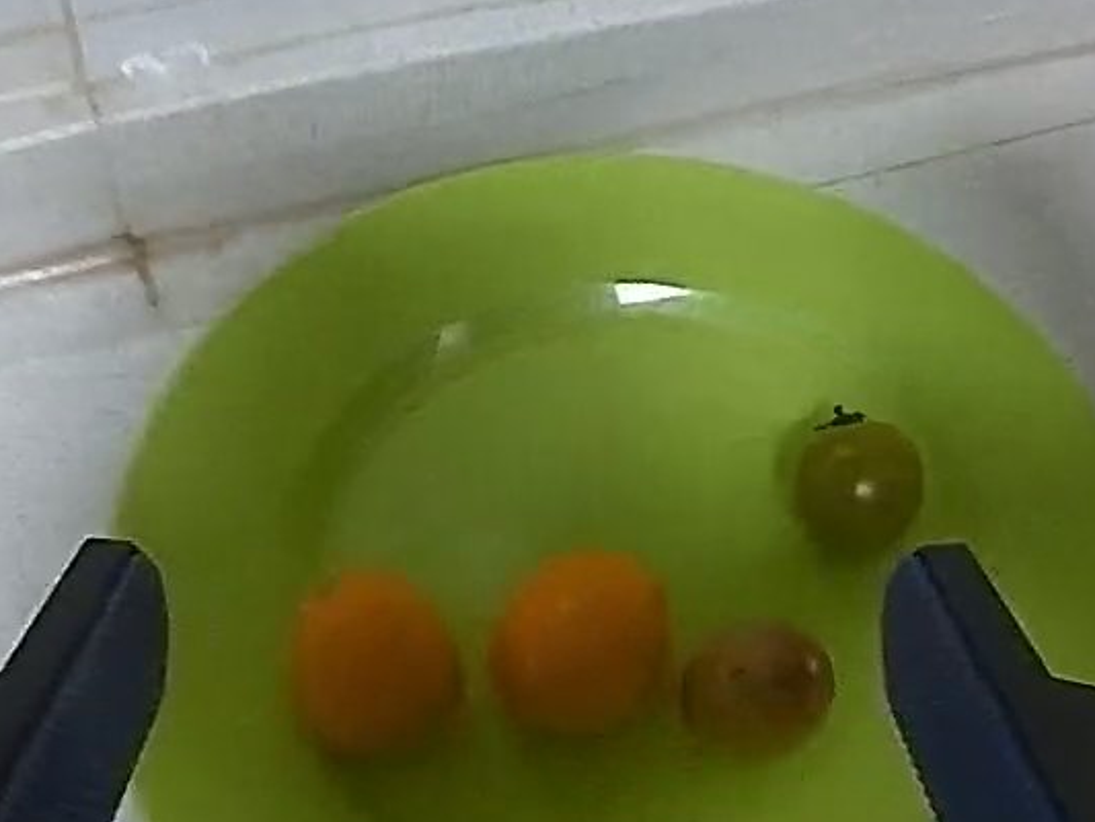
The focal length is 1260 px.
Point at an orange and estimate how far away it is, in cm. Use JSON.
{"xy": [578, 644], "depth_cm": 21.6}
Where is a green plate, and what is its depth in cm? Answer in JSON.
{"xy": [510, 366], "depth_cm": 28.4}
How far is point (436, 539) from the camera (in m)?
0.256
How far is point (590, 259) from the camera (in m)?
0.297
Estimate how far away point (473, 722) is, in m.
0.229
